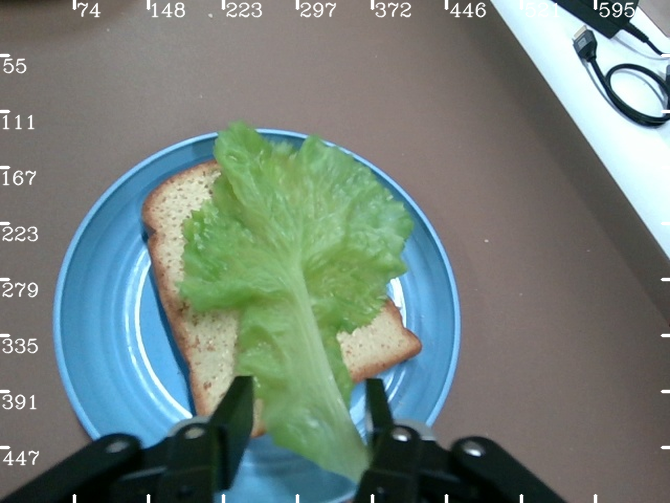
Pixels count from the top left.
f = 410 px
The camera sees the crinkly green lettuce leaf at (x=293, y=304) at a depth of 17.5 cm.
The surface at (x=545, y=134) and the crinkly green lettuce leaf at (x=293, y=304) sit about 30.5 cm from each other.
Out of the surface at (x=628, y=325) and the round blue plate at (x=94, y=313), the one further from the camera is the surface at (x=628, y=325).
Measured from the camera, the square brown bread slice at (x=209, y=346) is 18.4 cm away.
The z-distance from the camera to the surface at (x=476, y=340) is 25.6 cm.
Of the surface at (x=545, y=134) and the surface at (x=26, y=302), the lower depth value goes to the surface at (x=26, y=302).
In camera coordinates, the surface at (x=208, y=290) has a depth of 17.9 cm.
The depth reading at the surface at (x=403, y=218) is 22.4 cm.
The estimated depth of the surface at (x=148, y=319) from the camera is 19.9 cm.
